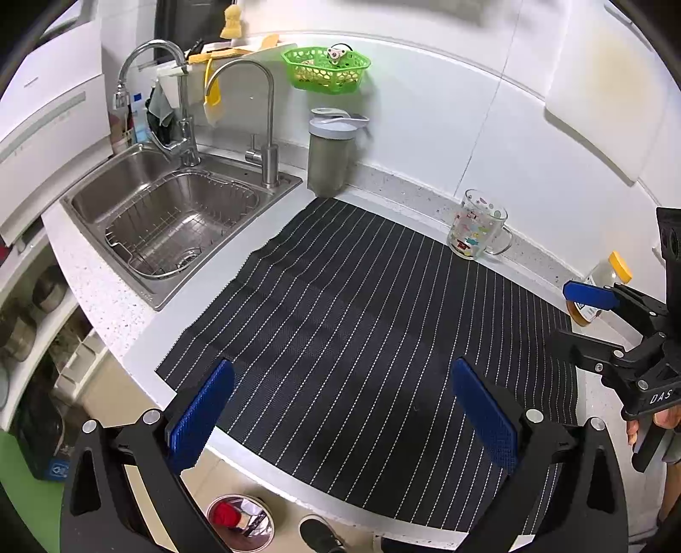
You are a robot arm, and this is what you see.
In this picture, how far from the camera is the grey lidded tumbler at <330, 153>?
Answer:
43.0 centimetres
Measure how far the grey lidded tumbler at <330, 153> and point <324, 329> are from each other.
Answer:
31.3 centimetres
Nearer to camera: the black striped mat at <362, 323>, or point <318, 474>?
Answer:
Point <318, 474>
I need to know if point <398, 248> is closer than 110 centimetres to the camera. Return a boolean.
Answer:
True
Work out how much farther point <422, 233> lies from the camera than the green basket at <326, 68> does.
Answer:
18.0 centimetres
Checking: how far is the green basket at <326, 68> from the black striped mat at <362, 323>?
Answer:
39.0 centimetres
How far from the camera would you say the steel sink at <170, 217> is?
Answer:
55.8 centimetres
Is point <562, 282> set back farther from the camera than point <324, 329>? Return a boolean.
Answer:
True
